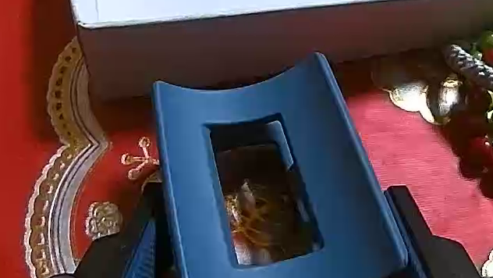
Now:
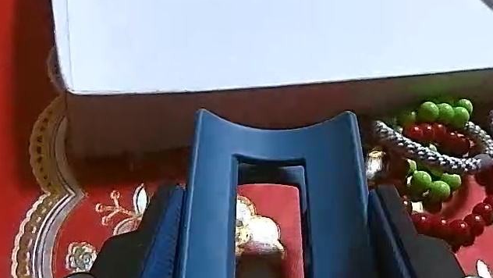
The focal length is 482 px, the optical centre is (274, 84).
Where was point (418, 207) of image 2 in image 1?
out of view
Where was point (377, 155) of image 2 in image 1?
[452, 84]
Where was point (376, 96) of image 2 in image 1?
[451, 15]
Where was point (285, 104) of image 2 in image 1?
[344, 26]
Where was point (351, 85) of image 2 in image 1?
[422, 2]
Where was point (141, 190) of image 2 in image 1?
hidden
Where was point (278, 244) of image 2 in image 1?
hidden
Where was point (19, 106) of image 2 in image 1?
[38, 46]
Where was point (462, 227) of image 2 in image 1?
out of view
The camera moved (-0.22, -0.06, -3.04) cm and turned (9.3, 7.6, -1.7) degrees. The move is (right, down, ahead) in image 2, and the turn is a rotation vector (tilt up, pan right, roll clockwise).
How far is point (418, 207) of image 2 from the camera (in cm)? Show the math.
Same point in image 1: out of view, so can't triangulate
Depth by eye: about 19.0 cm
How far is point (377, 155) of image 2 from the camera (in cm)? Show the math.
Same point in image 1: (452, 84)
Lens distortion: too large to triangulate
Depth by eye: about 20.7 cm
